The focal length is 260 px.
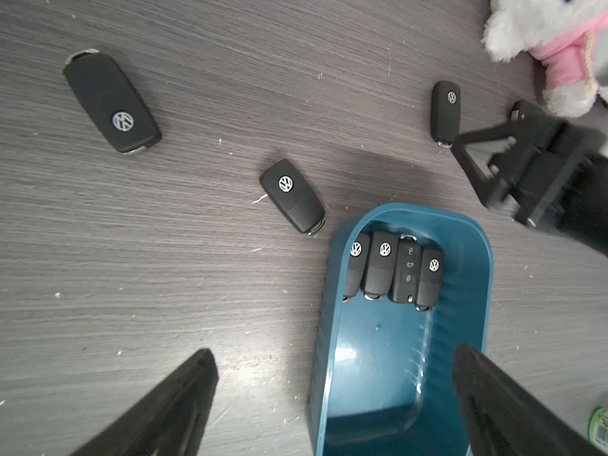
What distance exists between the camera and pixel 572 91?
0.973 feet

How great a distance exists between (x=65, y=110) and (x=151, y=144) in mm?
59

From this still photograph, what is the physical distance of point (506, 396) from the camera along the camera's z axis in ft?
0.215

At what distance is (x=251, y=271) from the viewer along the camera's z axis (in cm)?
24.1

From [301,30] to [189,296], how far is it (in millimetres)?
251

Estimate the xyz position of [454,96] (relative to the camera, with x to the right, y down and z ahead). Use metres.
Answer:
(0.174, -0.142, 0.273)

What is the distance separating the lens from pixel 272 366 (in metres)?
0.250

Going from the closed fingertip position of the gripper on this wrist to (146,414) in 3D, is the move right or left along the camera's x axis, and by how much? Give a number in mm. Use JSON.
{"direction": "left", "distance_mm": 50}

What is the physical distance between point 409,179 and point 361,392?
0.741ft

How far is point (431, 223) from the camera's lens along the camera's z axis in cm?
24.2

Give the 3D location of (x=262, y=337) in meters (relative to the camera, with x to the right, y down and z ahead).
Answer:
(-0.037, 0.095, 0.246)

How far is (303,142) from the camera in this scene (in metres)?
0.248

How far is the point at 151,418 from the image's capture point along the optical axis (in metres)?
0.072

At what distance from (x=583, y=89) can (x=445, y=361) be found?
0.373m

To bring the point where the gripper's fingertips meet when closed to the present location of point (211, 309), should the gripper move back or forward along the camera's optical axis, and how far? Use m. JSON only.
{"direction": "forward", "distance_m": 0.137}

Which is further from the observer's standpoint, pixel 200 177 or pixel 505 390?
pixel 200 177

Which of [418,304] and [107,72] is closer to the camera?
[107,72]

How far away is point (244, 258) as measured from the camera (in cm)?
23.9

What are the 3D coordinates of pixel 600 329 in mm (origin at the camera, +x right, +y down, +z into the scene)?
(530, 170, 403)

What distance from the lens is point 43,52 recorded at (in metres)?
0.197

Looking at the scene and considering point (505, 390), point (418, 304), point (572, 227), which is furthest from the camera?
point (418, 304)

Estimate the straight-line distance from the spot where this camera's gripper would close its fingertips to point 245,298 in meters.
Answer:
0.158

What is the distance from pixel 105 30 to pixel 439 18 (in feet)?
1.107

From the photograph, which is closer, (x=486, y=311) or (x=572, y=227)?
(x=572, y=227)

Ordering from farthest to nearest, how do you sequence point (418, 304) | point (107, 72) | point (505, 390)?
point (418, 304) → point (107, 72) → point (505, 390)

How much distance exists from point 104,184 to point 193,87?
9.9 cm

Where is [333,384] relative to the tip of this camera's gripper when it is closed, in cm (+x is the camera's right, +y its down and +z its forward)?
(2.1, 10.1, 16.5)
